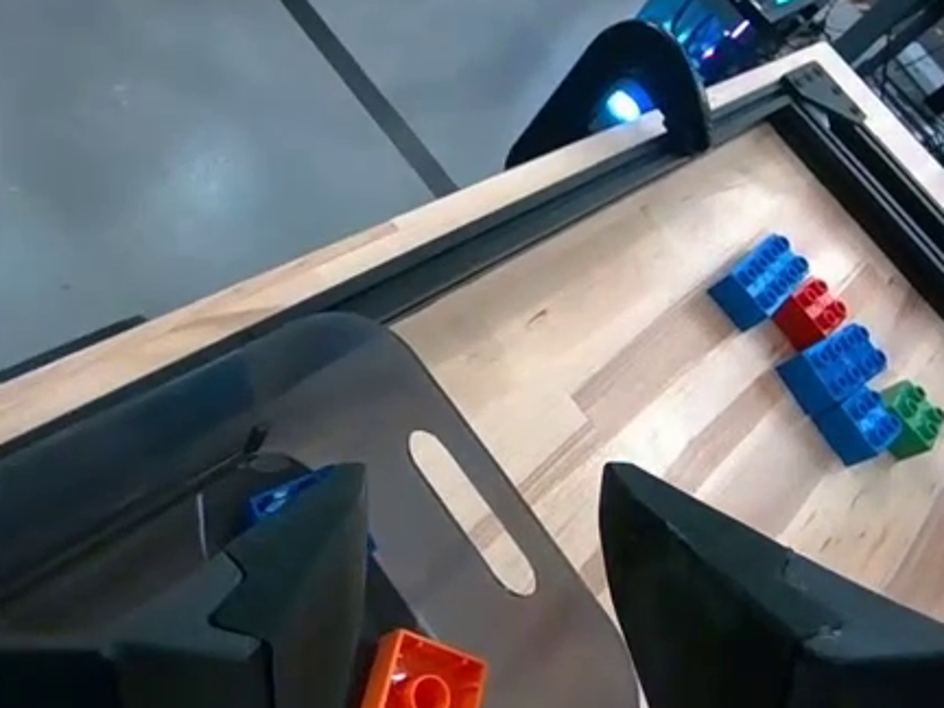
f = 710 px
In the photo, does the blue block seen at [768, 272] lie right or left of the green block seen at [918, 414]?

Left

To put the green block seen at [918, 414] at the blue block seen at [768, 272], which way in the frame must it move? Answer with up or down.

Up

